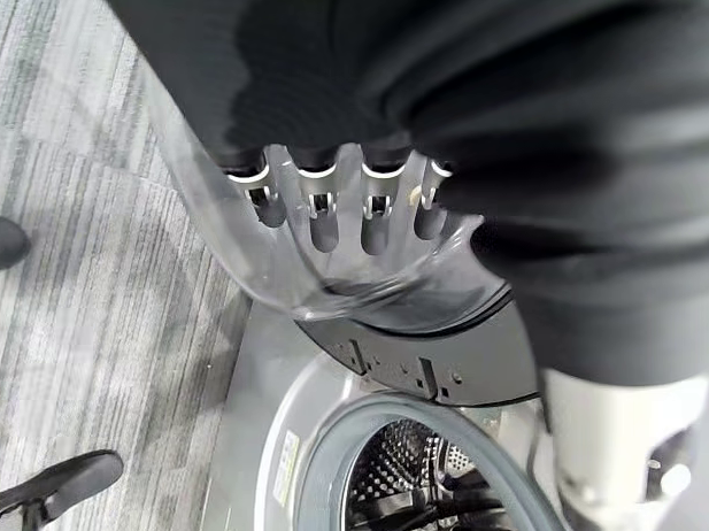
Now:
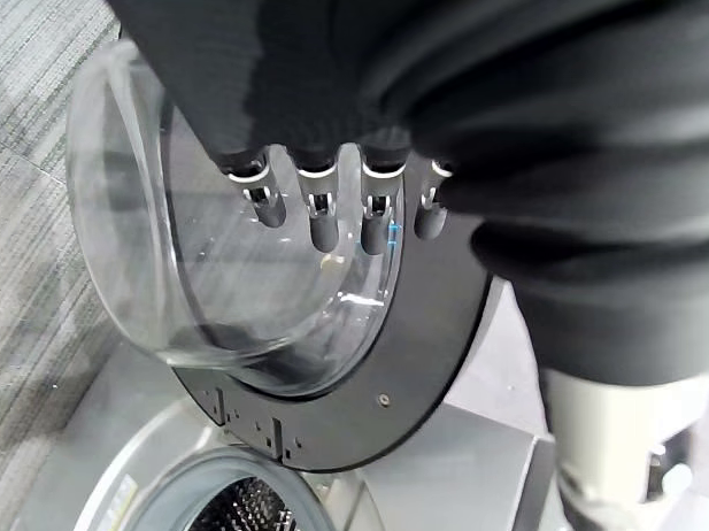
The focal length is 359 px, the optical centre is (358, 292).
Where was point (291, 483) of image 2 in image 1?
[450, 420]
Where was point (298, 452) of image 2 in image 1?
[457, 388]
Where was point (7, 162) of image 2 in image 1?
[111, 178]
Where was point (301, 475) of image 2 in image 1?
[460, 411]
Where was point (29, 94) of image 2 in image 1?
[107, 108]
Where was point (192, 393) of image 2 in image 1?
[326, 349]
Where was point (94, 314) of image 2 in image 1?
[221, 298]
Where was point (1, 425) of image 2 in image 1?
[178, 406]
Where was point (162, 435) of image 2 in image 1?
[308, 392]
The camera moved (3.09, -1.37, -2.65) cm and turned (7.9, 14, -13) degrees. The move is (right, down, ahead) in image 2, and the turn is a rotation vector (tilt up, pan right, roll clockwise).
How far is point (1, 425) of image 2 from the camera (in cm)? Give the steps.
In image 1: (178, 406)
Lens distortion: small
Corrected for the turn = (178, 406) rotated by (-7.9, -14, 13) degrees = (1, 424)
Parallax in y = 424 − 425 = -1 px, too small to triangulate
Estimated depth ≈ 50.6 cm
